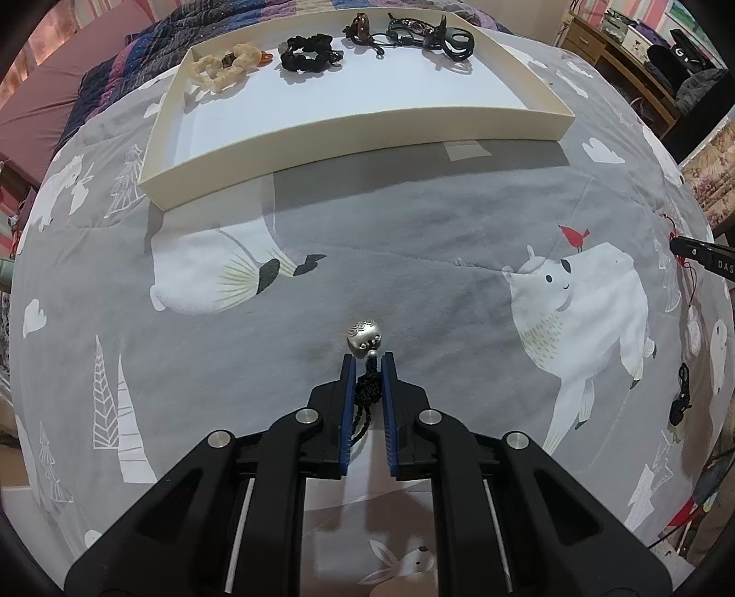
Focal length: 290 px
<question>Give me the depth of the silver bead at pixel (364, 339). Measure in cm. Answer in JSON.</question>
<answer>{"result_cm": 13.2}</answer>
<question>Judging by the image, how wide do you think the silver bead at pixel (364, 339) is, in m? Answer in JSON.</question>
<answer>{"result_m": 0.017}</answer>
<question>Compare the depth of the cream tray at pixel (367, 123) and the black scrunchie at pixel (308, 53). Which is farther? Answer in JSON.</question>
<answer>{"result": "black scrunchie"}</answer>
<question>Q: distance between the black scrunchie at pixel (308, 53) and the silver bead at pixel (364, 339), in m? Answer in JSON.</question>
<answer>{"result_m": 0.270}</answer>
